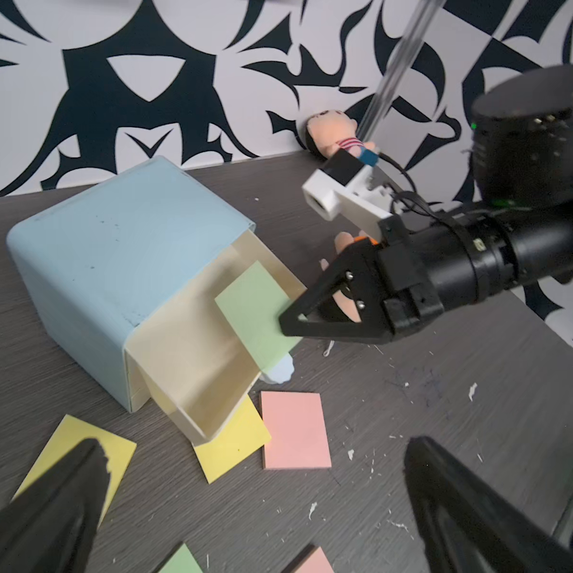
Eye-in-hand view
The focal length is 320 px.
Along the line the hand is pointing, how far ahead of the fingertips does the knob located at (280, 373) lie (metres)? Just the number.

0.142

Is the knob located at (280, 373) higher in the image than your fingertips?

yes

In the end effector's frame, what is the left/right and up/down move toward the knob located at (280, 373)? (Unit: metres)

right: 0.026 / down: 0.100

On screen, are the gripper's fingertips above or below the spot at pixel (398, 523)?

above

